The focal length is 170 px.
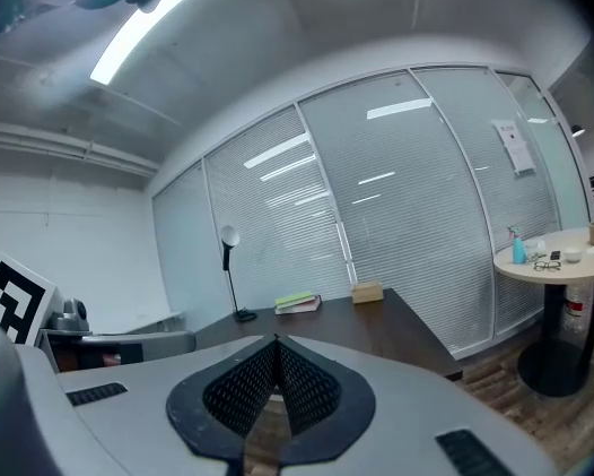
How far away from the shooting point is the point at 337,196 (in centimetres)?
121.9

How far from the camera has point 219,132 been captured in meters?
1.539

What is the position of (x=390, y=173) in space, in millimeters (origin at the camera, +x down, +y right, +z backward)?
(-454, 658, -1117)

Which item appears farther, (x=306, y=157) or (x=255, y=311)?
(x=306, y=157)

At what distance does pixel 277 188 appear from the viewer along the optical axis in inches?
53.01

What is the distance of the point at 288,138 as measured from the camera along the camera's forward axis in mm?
1342

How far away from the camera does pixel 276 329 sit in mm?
748

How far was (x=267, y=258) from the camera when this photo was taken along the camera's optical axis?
1.344 meters

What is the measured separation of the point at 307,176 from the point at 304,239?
0.477 m

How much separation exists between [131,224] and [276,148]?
6.498ft

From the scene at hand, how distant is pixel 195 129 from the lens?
1652mm

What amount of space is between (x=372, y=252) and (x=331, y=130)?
976 mm

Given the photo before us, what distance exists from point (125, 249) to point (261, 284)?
1.732 metres

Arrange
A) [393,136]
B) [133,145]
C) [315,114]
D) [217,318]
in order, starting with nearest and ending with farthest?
[393,136], [315,114], [217,318], [133,145]

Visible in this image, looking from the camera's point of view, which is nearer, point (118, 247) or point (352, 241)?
point (352, 241)

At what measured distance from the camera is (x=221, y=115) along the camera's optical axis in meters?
1.550

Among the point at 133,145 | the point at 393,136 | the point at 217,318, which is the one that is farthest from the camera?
the point at 133,145

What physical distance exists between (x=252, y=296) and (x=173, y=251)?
3.747 ft

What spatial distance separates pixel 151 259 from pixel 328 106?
2.521m

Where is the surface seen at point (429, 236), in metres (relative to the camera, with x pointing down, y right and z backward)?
(-0.020, 0.900, -1.027)

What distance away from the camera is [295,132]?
4.357ft

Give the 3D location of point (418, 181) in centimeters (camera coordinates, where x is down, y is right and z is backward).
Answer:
(-39.7, 84.7, -105.9)

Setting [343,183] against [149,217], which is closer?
[343,183]
